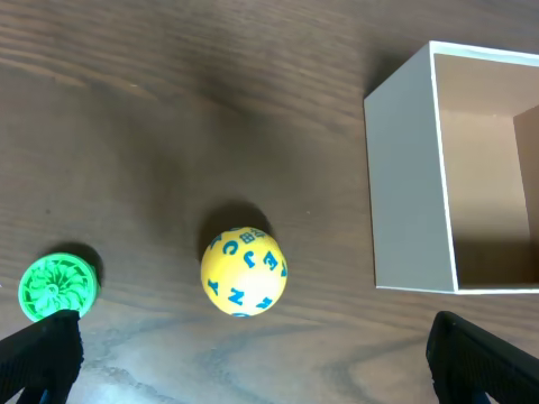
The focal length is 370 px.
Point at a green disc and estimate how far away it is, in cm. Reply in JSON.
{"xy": [57, 284], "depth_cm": 25.8}
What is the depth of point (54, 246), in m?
0.288
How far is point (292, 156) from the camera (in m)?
0.342
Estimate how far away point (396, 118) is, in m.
0.309
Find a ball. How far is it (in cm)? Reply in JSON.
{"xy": [244, 273], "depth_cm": 25.1}
